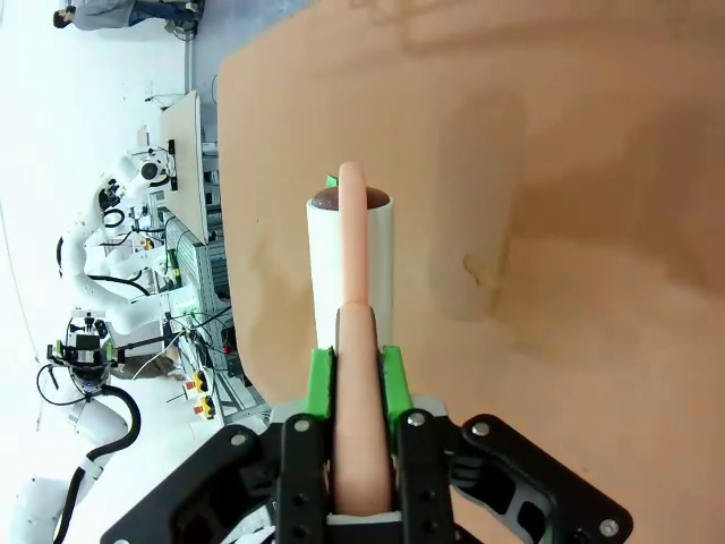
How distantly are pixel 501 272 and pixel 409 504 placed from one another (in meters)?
0.177

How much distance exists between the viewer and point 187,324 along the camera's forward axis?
1640mm

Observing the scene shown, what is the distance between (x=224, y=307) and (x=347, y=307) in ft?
5.332

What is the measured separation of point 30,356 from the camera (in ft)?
13.381

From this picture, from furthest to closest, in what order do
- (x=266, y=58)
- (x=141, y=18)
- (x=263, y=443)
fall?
(x=141, y=18) > (x=266, y=58) > (x=263, y=443)

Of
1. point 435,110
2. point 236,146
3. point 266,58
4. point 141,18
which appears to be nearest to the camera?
point 435,110

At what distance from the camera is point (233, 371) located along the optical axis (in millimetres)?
1807

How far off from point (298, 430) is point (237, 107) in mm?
554

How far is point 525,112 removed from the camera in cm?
20.0

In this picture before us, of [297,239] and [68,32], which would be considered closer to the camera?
[297,239]

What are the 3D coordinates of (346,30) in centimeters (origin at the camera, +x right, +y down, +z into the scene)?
(-1.5, -21.7, 31.2)

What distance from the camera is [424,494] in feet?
0.291

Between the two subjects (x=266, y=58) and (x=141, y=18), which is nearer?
(x=266, y=58)

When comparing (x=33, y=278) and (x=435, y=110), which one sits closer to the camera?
(x=435, y=110)

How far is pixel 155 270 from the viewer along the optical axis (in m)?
2.333

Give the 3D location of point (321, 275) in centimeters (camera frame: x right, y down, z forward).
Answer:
(-2.2, -0.2, 21.3)

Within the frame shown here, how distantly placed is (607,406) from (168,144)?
228.5cm

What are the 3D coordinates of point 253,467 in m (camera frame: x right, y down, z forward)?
(-0.031, 0.054, 0.106)

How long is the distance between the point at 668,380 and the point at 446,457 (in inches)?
5.27

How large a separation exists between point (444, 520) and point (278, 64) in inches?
18.64

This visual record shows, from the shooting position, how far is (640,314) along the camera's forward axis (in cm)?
16.6

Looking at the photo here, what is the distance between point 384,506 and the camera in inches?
3.96

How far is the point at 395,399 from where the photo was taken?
128 millimetres
